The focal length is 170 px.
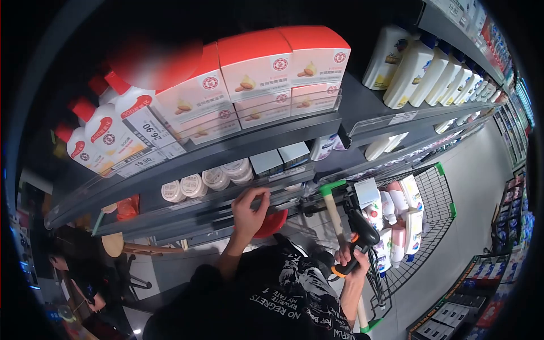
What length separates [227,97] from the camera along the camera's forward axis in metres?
0.165

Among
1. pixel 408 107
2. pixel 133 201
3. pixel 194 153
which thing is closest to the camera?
pixel 194 153

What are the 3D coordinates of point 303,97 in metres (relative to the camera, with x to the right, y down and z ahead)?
(0.038, -0.094, 0.202)

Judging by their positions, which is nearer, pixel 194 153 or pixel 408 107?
pixel 194 153

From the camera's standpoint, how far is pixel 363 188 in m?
0.473

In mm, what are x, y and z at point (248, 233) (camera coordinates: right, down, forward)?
(-53, 133, 356)

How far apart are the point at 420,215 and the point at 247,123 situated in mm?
804

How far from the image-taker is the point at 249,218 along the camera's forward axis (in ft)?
1.143

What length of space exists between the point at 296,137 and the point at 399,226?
2.468ft

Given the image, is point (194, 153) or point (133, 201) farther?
point (133, 201)

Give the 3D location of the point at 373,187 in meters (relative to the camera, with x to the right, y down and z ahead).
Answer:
(0.307, 0.048, 0.468)

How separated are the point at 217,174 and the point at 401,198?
0.780 meters

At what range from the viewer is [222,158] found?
23.1cm

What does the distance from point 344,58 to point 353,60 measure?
1.138 feet

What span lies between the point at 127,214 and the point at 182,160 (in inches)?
15.78

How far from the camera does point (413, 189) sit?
0.629 metres

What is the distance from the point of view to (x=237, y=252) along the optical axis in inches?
14.00

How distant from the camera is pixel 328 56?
14.7 cm

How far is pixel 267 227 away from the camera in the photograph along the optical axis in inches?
45.50

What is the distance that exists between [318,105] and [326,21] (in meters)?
0.414

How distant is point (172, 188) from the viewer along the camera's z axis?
41.6 centimetres

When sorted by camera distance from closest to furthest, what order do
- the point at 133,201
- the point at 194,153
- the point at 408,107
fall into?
the point at 194,153 → the point at 408,107 → the point at 133,201
